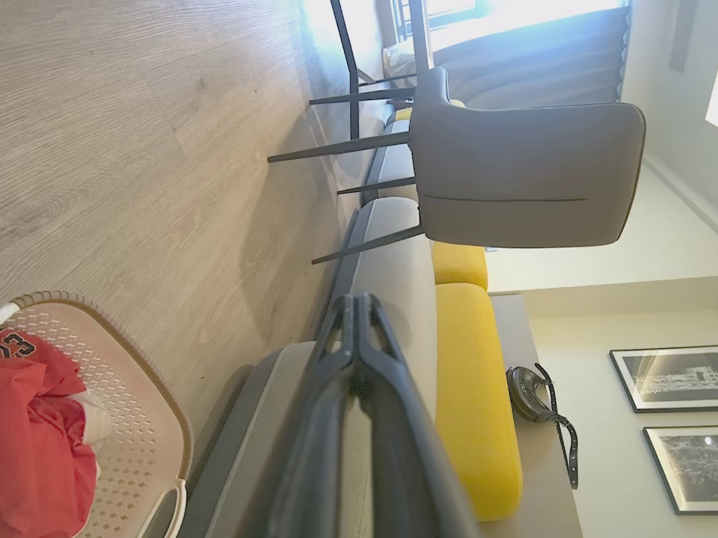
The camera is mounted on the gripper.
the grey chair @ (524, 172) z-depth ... 0.914 m
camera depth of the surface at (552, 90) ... 3.137 m
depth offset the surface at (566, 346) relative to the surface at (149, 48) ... 1.820 m
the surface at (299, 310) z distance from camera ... 1.151 m
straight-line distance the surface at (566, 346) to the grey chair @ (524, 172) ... 2.003 m
